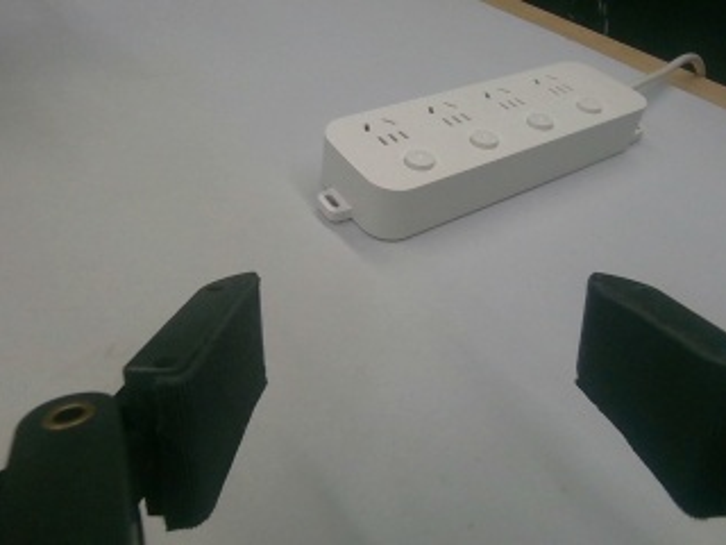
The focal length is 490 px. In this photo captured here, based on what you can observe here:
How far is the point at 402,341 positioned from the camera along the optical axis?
20.2 cm

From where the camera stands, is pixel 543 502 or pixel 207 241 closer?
pixel 543 502

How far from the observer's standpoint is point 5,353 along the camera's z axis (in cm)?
18.5

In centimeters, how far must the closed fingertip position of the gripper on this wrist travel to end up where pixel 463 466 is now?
8.7

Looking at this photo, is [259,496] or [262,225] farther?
[262,225]

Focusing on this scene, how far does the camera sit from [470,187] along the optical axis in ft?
0.802

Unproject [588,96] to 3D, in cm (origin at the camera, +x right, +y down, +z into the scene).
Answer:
(13.6, -10.6, 29.4)

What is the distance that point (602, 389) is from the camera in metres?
0.094

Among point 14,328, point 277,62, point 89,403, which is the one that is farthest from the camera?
point 277,62

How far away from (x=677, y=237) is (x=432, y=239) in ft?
0.443

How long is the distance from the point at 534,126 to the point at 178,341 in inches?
9.52

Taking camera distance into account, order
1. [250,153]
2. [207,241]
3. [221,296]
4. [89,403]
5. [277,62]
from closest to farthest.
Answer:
1. [89,403]
2. [221,296]
3. [207,241]
4. [250,153]
5. [277,62]

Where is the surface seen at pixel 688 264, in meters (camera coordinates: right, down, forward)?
(0.165, -0.004, 0.248)

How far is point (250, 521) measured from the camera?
15.2cm

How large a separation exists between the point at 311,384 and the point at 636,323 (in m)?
0.126

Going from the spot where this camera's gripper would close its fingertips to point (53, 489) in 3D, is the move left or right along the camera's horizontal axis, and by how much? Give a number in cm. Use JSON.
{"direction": "left", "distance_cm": 4.2}

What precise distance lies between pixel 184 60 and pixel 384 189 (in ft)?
0.743

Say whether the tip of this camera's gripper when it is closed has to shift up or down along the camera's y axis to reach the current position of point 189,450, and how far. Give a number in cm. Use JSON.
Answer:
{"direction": "down", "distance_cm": 1.8}

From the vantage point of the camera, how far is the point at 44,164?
0.262 m

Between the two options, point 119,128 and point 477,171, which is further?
point 119,128

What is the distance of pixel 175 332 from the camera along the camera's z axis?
77 mm

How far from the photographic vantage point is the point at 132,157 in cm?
27.2

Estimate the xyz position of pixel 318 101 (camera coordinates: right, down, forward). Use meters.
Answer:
(-0.029, -0.115, 0.330)

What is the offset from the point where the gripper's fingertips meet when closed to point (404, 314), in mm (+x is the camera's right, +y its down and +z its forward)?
(8, 12, 100)

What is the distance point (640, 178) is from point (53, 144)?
0.342m

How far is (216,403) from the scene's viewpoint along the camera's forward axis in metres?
0.075

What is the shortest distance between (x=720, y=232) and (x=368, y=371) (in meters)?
0.215
